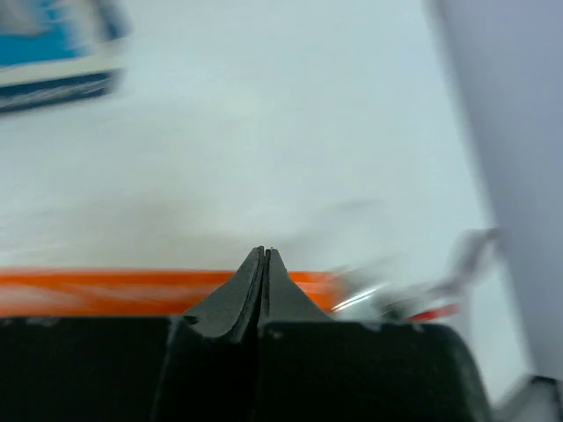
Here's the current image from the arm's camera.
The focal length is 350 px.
What is the distance between the camera and pixel (321, 33), in centimetres?
=> 44.6 cm.
Find the distance between pixel (250, 74) and the camera. (Unit: centimetres)
=> 35.6 cm.
Nearer to camera: pixel (210, 239), or pixel (506, 340)?
=> Pixel (210, 239).
Compute the norm of the vector from pixel (250, 74) to pixel (506, 340). (Unit: centimetres)
=> 55.7 cm.
camera to pixel (461, 149) distance pls
(Unit: centimetres)
=> 61.3 cm.
how far away is pixel (376, 45) from the camera in this shot
(Unit: centimetres)
=> 52.1 cm.
